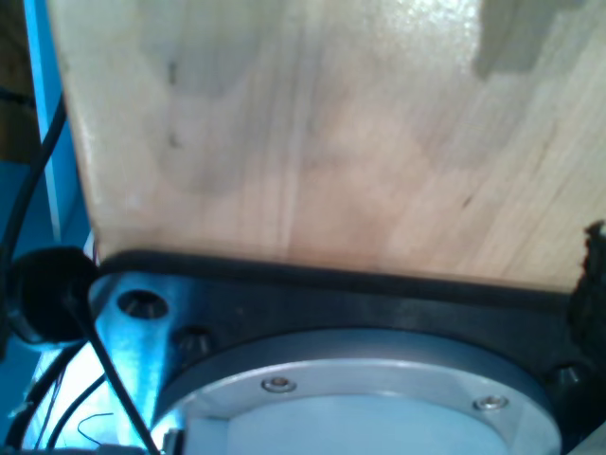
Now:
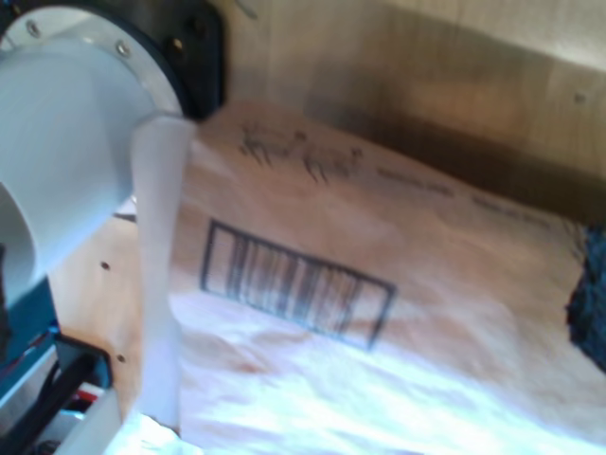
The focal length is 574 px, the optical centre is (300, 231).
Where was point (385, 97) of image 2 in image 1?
out of view
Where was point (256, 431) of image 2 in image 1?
out of view
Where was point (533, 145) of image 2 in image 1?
out of view
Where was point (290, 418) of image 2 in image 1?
out of view
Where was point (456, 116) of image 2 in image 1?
out of view
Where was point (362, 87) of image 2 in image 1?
out of view
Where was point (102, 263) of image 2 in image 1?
out of view
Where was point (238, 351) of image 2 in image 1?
out of view
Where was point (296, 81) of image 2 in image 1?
out of view
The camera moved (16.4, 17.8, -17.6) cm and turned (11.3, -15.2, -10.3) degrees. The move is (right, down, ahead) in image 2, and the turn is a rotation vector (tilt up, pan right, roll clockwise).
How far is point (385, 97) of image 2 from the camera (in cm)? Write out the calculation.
In image 1: out of view, so can't triangulate
Estimated depth ≈ 27.6 cm
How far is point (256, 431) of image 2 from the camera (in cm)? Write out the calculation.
In image 1: out of view, so can't triangulate
Estimated depth ≈ 34.3 cm
